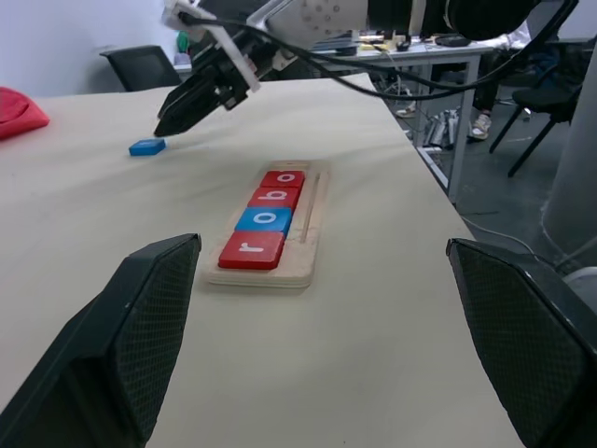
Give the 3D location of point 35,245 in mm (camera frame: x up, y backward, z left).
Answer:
(-14, -242, 175)

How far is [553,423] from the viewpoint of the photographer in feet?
0.20

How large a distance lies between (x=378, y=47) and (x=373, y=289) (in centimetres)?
121.9

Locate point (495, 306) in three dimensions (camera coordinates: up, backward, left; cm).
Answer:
(-1.7, -7.8, -4.3)

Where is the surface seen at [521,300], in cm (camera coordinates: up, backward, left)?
(-1.4, -6.9, -4.3)

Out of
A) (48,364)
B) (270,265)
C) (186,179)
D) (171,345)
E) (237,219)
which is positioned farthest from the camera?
(186,179)

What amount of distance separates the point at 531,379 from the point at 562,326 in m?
0.01

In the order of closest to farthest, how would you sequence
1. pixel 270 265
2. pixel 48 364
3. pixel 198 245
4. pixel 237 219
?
pixel 48 364, pixel 198 245, pixel 270 265, pixel 237 219

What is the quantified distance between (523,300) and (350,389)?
0.08 meters

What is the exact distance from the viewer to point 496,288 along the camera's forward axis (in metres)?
0.08

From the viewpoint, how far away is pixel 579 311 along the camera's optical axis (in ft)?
0.20

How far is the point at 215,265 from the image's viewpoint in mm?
199

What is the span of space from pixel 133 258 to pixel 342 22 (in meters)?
0.31

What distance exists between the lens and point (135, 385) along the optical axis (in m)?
0.06

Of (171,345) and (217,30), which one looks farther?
(217,30)

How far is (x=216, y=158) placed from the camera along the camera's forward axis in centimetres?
35.5

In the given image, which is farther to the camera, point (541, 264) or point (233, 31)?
point (233, 31)

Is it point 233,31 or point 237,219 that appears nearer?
point 237,219

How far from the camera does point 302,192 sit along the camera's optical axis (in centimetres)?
27.1

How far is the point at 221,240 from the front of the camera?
21.9 centimetres

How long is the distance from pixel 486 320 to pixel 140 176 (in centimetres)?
31.8

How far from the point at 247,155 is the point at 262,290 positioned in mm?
198

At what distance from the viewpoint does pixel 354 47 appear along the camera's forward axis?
117.6 centimetres
